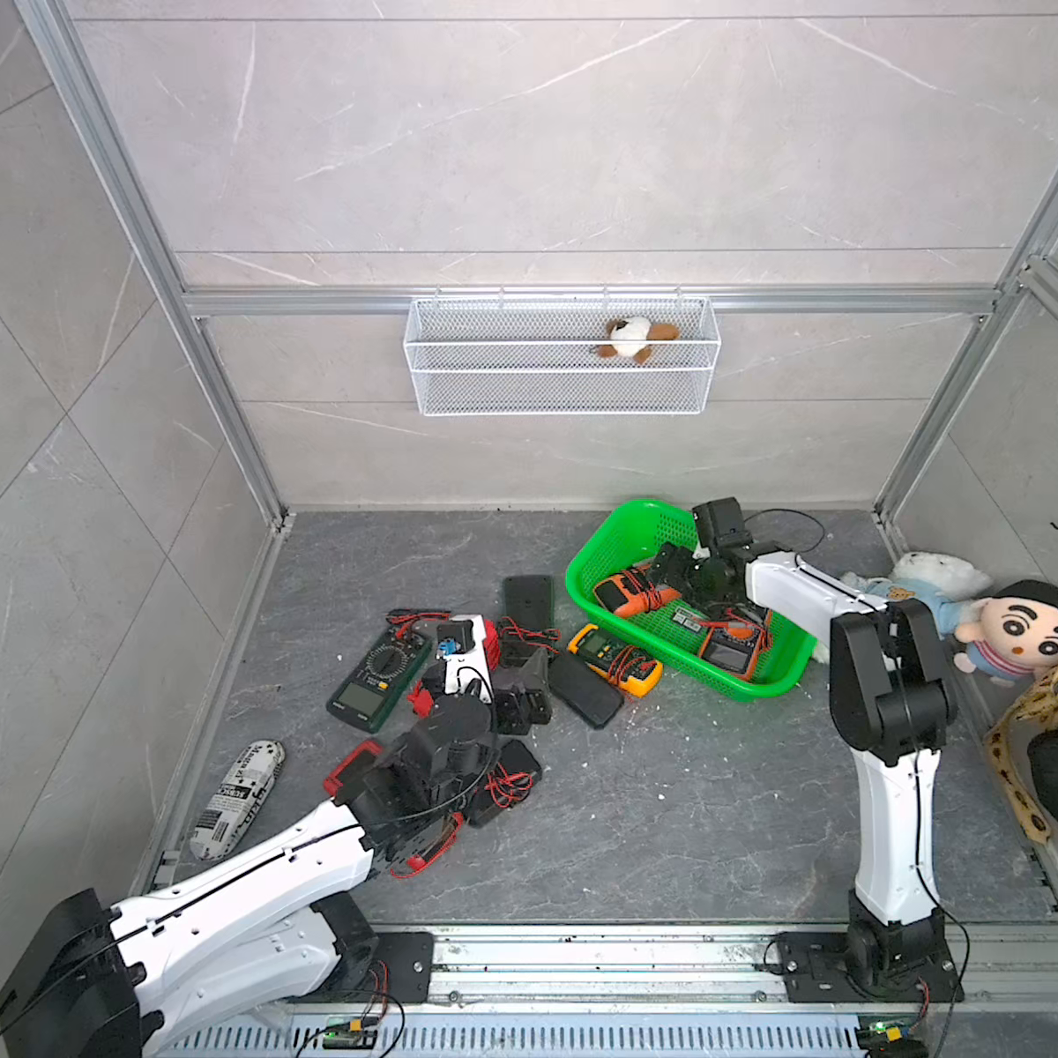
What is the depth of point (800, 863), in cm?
82.9
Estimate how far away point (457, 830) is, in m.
0.827
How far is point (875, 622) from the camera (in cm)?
61.5
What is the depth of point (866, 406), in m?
1.097
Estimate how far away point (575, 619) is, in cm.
106.9
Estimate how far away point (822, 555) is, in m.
1.159
